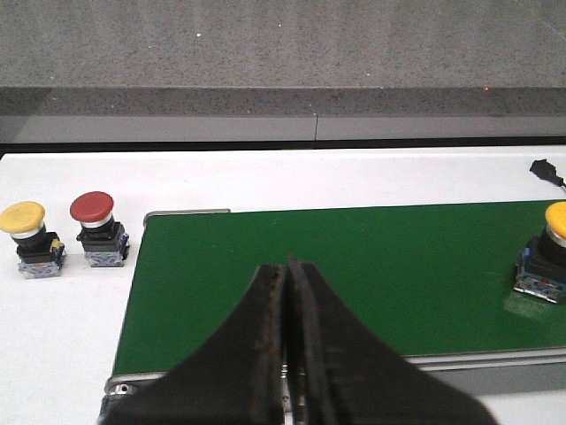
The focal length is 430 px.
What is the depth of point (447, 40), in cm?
63.9
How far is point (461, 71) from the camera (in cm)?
56.7
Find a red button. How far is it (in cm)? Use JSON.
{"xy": [91, 207], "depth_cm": 40.3}
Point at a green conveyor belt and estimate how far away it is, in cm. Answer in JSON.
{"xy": [423, 274], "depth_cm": 35.8}
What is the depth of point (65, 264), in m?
0.448
